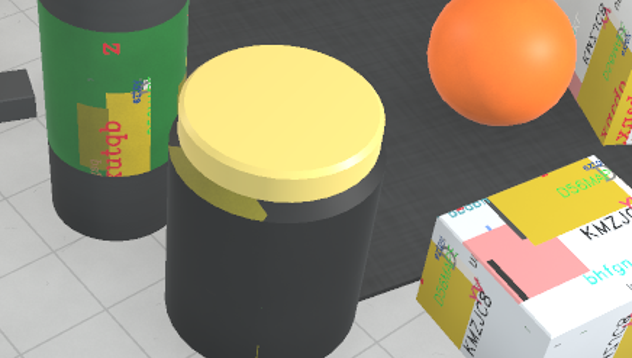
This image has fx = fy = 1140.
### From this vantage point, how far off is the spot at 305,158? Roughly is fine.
39 cm

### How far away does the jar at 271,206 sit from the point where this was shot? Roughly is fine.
40 cm

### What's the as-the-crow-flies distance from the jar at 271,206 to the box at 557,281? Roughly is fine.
13 cm

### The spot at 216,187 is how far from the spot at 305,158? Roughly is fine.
3 cm

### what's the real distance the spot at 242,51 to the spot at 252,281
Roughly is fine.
9 cm

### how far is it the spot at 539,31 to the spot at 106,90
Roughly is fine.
22 cm

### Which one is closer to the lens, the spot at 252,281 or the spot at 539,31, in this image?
the spot at 252,281

